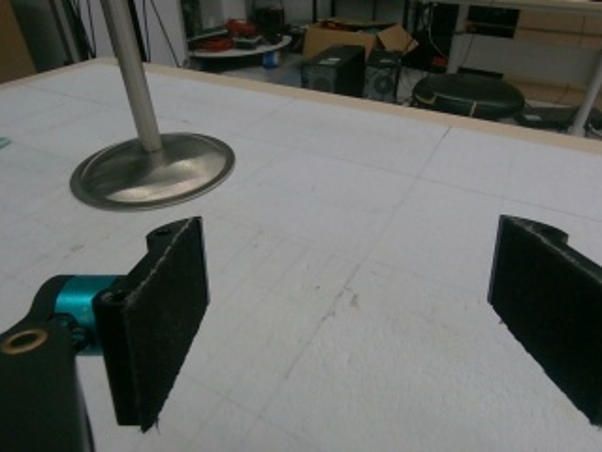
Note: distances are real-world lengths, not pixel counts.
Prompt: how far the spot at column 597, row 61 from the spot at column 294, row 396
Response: 2.09 m

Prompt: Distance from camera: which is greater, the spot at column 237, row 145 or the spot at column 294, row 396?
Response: The spot at column 237, row 145

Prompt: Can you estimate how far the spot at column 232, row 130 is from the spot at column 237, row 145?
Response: 0.04 m

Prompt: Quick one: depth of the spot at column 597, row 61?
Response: 1.68 m

